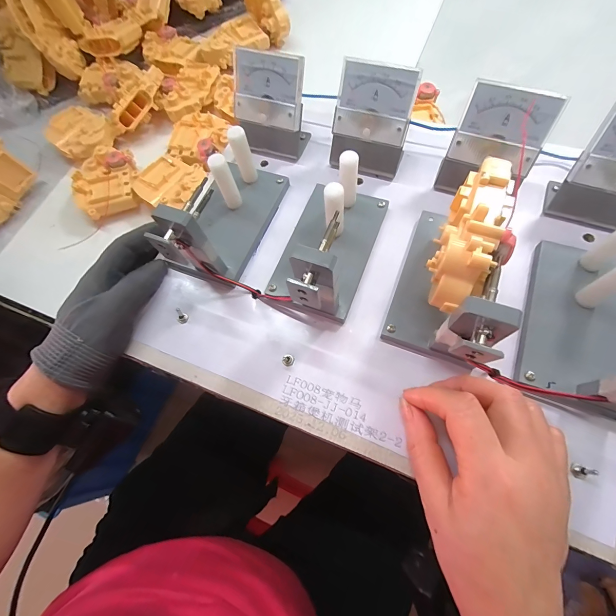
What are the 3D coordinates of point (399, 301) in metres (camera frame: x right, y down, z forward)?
(0.072, -0.005, 0.251)

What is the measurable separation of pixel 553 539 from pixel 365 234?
0.735ft

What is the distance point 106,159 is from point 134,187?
0.168 feet

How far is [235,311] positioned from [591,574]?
87.7 centimetres

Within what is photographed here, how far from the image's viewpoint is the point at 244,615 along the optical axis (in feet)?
0.794

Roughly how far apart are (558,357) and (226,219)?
0.285m

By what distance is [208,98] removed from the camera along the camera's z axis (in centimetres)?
44.2

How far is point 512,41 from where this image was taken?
0.484m

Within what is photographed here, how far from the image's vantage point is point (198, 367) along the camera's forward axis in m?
0.252

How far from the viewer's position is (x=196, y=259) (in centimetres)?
24.4

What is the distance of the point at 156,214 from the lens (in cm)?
21.1

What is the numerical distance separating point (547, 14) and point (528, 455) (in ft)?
2.236

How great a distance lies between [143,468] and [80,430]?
0.758 ft

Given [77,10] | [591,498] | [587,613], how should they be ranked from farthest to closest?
1. [587,613]
2. [77,10]
3. [591,498]

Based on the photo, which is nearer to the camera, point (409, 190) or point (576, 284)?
point (576, 284)

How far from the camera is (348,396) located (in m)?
0.235

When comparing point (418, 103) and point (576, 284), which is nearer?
point (576, 284)

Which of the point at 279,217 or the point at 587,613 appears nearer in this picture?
the point at 279,217

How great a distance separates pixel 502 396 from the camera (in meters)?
0.185

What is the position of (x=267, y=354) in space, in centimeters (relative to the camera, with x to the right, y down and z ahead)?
(-3.1, 3.7, 25.1)

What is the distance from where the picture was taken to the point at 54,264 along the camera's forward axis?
1.430 feet

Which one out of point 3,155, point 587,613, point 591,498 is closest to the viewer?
point 591,498

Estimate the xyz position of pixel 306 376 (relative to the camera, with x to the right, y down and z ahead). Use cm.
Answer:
(-0.1, 5.2, 24.3)
